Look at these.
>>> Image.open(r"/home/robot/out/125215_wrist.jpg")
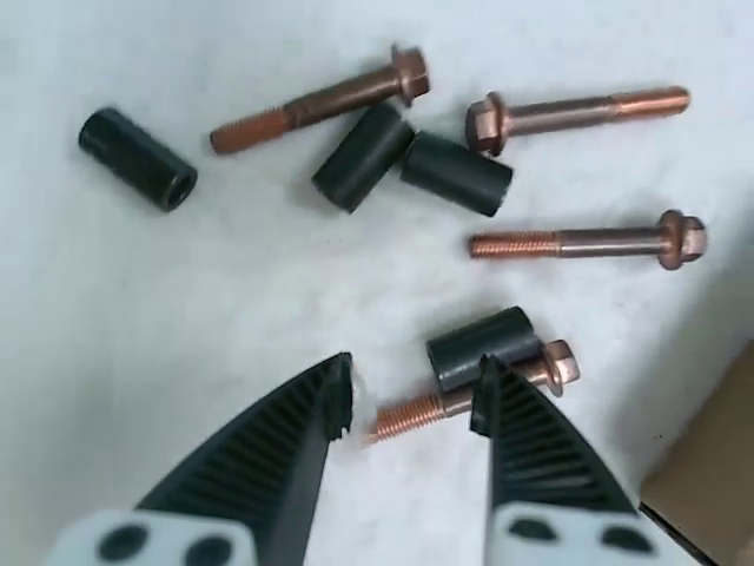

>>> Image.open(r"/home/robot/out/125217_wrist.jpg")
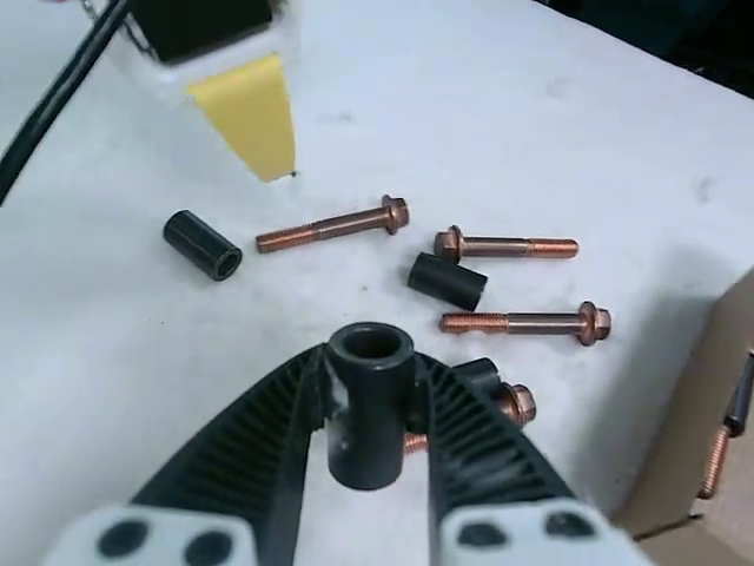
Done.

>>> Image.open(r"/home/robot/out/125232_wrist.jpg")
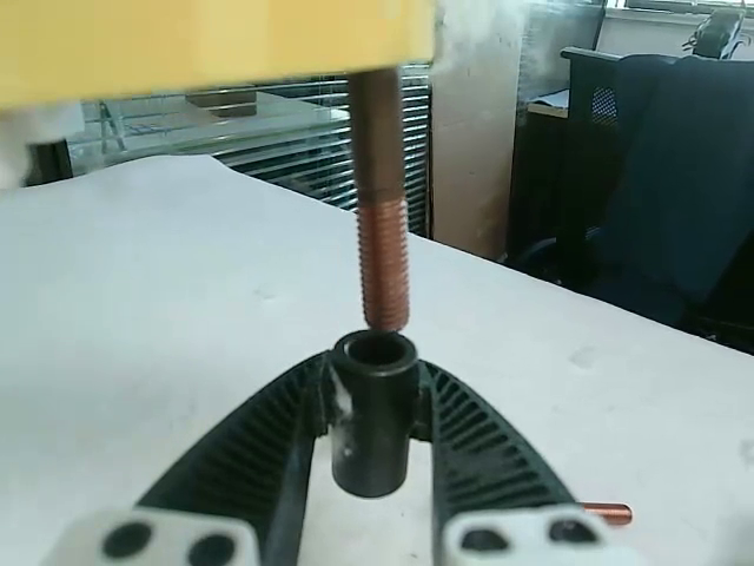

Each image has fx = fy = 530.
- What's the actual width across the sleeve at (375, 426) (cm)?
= 2.2
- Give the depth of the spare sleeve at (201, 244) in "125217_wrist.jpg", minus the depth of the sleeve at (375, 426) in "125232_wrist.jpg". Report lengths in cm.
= 10.8
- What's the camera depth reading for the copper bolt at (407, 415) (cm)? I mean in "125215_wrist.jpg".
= 17.8
